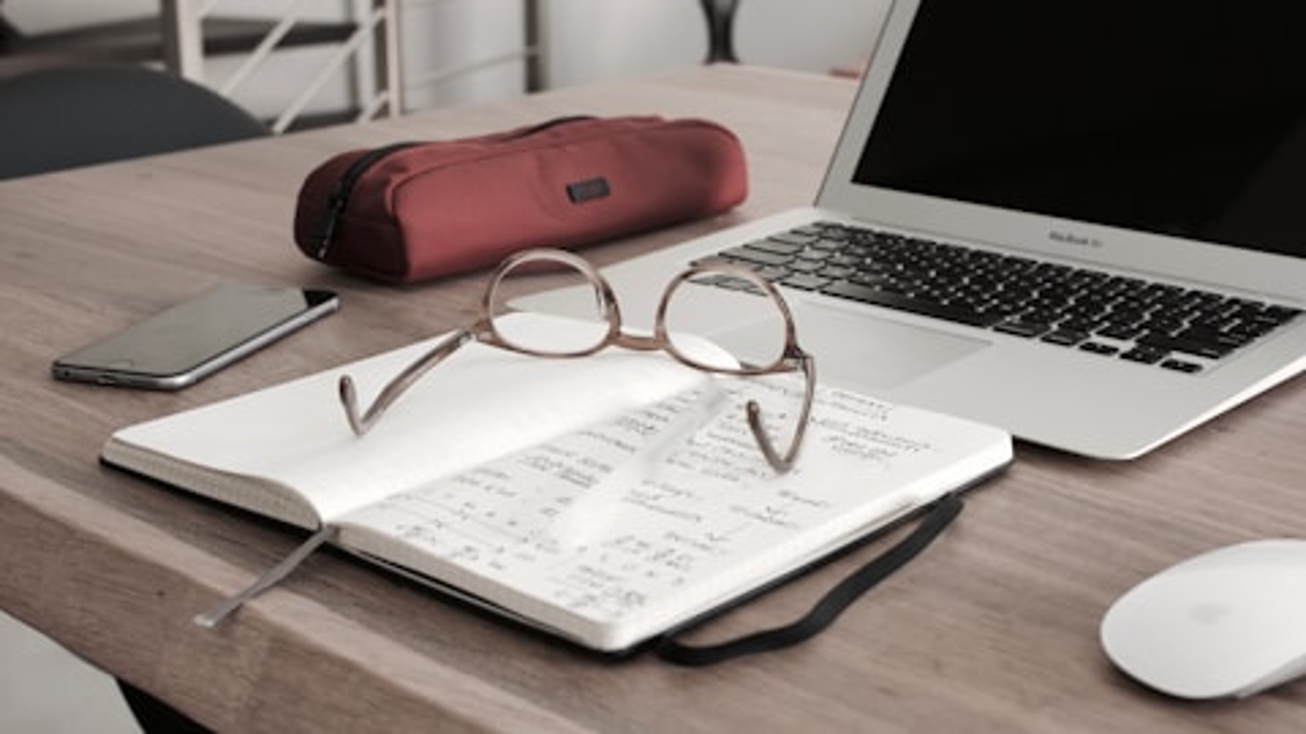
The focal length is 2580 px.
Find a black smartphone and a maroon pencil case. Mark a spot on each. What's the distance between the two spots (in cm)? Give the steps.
Black smartphone: pixel (194, 338), depth ≈ 104.0 cm
Maroon pencil case: pixel (512, 194), depth ≈ 116.3 cm
Offset in the image plane ≈ 13.9 cm
Depth offset = 116.3 - 104.0 = 12.3 cm
Distance = √(offset in the image plane² + depth offset²) = √(13.9² + 12.3²) = 18.6 cm
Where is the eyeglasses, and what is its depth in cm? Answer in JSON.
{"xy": [613, 333], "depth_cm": 96.0}
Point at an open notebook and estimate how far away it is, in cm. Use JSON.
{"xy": [570, 479], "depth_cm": 86.0}
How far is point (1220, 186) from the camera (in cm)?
108.8
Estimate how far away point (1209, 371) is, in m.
0.974
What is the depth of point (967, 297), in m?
1.070
